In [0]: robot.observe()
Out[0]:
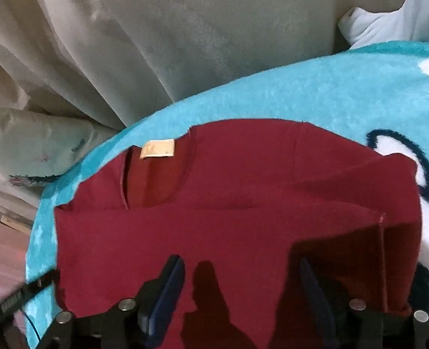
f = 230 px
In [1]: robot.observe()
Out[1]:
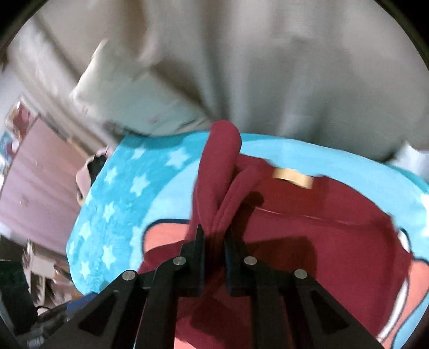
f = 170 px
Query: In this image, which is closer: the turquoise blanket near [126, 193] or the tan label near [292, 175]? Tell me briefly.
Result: It's the tan label.
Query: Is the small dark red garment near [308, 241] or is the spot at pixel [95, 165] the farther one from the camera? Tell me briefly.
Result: Farther: the spot at pixel [95, 165]
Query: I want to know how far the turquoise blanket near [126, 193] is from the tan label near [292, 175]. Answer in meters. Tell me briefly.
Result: ~0.338 meters
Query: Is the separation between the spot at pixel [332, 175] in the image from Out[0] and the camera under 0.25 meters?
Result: Yep
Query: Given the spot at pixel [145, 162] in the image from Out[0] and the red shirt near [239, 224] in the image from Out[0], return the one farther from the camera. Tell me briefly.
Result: The spot at pixel [145, 162] in the image from Out[0].
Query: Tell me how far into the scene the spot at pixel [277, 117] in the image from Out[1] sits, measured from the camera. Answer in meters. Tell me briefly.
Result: Approximately 0.286 meters.
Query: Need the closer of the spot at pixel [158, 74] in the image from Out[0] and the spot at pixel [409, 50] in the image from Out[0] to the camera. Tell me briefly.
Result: Going with the spot at pixel [409, 50] in the image from Out[0].
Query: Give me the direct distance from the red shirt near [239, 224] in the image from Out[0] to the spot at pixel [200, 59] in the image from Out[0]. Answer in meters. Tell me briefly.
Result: Just about 0.228 meters.
